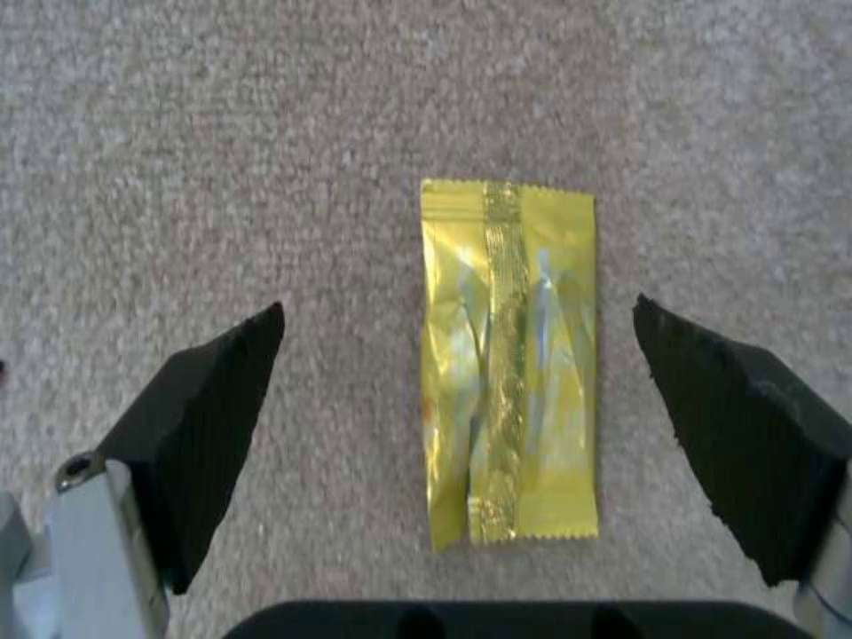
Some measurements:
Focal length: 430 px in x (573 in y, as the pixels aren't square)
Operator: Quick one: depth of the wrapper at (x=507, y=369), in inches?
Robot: 5.4 in
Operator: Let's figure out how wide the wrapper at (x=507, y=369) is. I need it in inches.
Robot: 2.3 in
